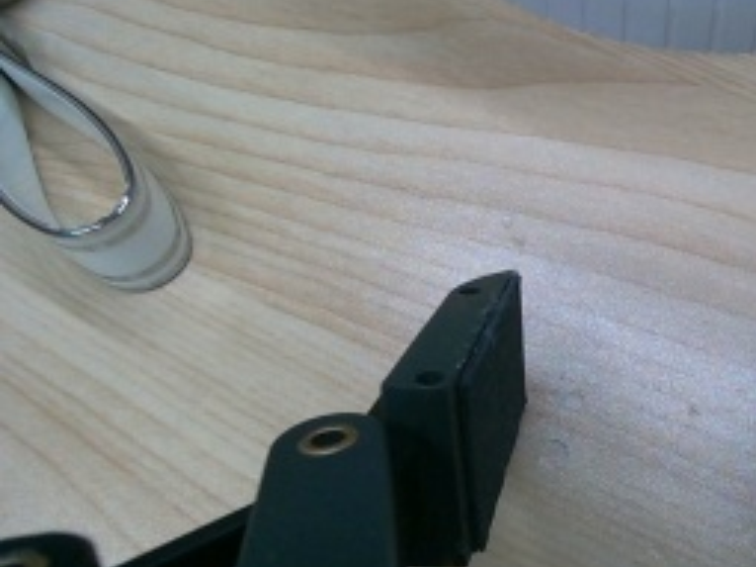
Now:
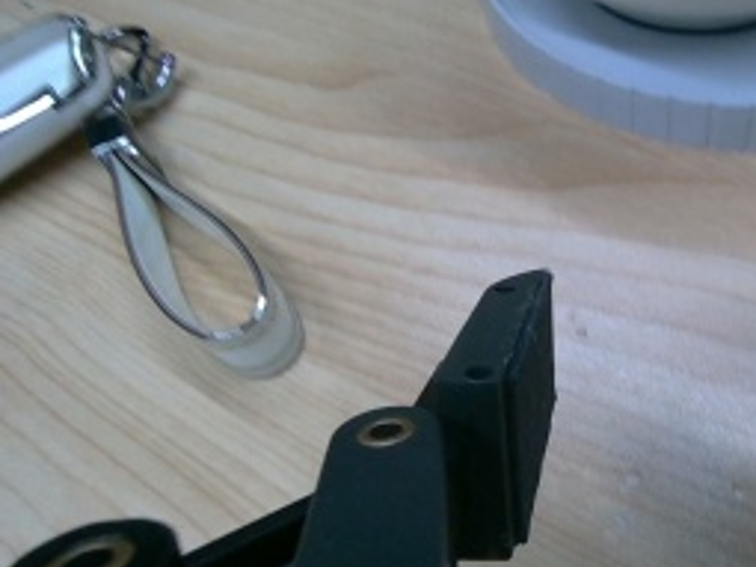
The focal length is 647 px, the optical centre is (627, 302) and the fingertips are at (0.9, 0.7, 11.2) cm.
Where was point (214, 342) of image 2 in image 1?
[67, 240]
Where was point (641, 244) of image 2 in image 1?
[590, 147]
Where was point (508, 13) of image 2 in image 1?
out of view
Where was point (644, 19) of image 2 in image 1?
out of view
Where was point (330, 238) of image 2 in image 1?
[228, 138]
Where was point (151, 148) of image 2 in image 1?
[15, 36]
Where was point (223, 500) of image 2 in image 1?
[83, 430]
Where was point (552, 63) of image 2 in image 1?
out of view
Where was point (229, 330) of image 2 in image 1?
[87, 226]
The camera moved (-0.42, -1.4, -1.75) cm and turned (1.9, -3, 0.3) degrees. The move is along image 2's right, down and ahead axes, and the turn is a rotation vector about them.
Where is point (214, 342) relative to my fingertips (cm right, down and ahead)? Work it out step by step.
Same point in image 1: (67, 240)
Lens distortion: small
With the camera's turn undone = (67, 240) rotated by (-1.9, 3, -0.3) degrees = (125, 266)
Disparity in x = 125 - 214 = -89 px
Pixels from centre = 125 - 627 = -502 px
Depth = (focal length · move right - pixels from centre · move ahead) / disparity = (647 · (-0.42) - (-502) · (-1.75)) / (-89) = (-271.74 - 878.5) / (-89) = -1150.24 / (-89) = 12.9 cm
Right of the camera = (x - centre x) · depth / focal length = (214 - 627) · 12.9 / 647 = -8.2 cm
Down from the camera = (y - centre y) · depth / focal length = (342 - 302) · 12.9 / 647 = 0.8 cm
From the fingertips = (right, down, depth) - fingertips = (-8.2, 0.8, 12.9) - (0.9, 0.7, 11.2) = (-9.1, 0.1, 1.7) cm
Would the fingertips close on that exact spot? no
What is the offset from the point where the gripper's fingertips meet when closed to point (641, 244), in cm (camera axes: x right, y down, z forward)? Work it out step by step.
Same point in image 1: (590, 147)
Lens distortion: small
With the camera's turn undone = (590, 147) rotated by (-1.9, 3, -0.3) degrees = (623, 170)
Disparity in y = 170 - 244 = -74 px
Pixels from centre = 170 - 302 = -132 px
Depth = (focal length · move down - pixels from centre · move ahead) / disparity = (647 · (-1.4) - (-132) · (-1.75)) / (-74) = (-905.8 - 231) / (-74) = -1136.8 / (-74) = 15.4 cm
Right of the camera = (x - centre x) · depth / focal length = (641 - 627) · 15.4 / 647 = 0.3 cm
Down from the camera = (y - centre y) · depth / focal length = (244 - 302) · 15.4 / 647 = -1.4 cm
From the fingertips = (right, down, depth) - fingertips = (0.3, -1.4, 15.4) - (0.9, 0.7, 11.2) = (-0.6, -2.1, 4.2) cm
Would the fingertips close on that exact spot? no
